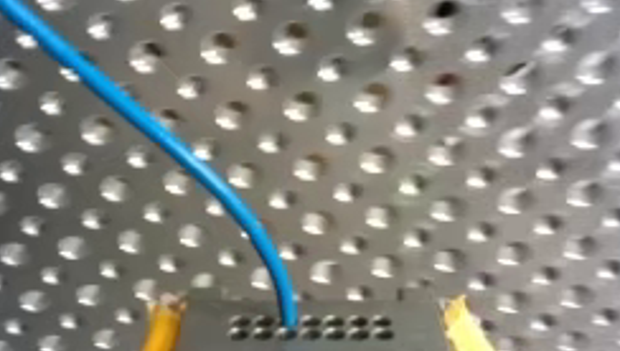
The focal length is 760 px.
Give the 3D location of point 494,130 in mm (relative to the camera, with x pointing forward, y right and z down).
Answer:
(222, 53, -13)

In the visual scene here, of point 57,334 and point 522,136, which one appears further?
point 57,334

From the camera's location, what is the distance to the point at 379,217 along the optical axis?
240 millimetres

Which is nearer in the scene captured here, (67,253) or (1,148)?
(1,148)

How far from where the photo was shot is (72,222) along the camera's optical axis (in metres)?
0.241

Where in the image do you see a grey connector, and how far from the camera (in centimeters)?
[313, 347], 11.3 centimeters

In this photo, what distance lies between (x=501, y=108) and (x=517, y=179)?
0.025 metres

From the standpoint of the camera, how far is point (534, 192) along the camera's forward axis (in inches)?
9.15

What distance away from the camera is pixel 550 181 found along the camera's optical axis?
0.231m

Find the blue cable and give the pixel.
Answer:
[95, 77]

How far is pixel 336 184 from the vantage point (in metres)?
0.232

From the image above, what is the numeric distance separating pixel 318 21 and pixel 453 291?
10.2 centimetres

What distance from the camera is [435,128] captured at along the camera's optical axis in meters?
0.222

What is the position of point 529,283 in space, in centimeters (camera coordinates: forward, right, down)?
(25.0, 7.2, 3.5)

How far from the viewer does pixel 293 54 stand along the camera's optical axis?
0.694 feet

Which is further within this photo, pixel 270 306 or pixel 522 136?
pixel 522 136

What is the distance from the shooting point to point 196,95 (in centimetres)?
21.9

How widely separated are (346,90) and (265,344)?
0.380 ft

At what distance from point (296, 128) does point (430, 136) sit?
3.9 centimetres
